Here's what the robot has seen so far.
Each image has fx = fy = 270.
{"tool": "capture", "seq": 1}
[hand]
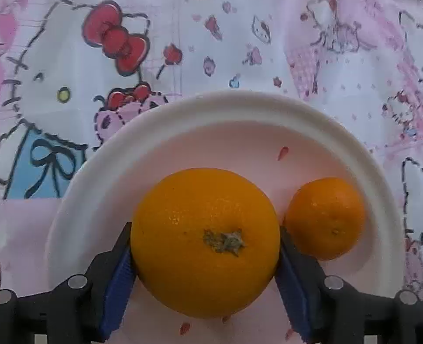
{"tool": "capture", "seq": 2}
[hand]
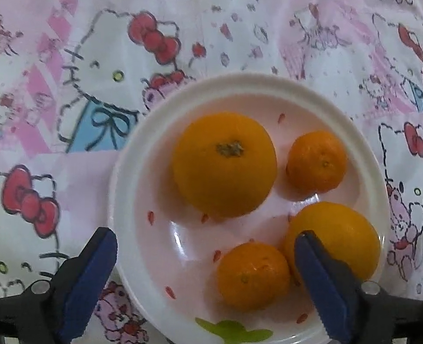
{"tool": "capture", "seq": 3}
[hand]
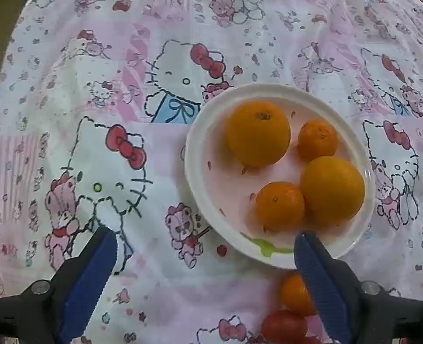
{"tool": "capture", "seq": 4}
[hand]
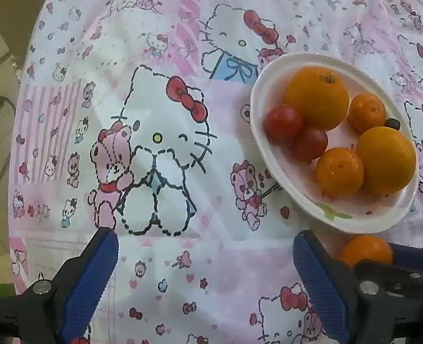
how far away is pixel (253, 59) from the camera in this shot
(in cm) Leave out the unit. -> 26.4
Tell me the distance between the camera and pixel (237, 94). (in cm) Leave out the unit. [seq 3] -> 27.5
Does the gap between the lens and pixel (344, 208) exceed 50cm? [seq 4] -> no
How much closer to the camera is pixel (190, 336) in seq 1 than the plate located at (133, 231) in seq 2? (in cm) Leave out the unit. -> 2.2
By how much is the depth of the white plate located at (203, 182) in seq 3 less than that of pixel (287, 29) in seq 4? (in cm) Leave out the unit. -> 5.8
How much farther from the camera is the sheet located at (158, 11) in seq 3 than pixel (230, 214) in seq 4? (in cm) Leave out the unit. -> 14.1
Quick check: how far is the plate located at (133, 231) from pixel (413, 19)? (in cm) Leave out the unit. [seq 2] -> 43.5
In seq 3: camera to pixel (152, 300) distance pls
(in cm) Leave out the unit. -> 18.6
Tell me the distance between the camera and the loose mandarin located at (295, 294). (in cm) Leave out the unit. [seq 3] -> 18.8
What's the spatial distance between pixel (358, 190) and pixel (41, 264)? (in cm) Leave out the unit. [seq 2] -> 22.7
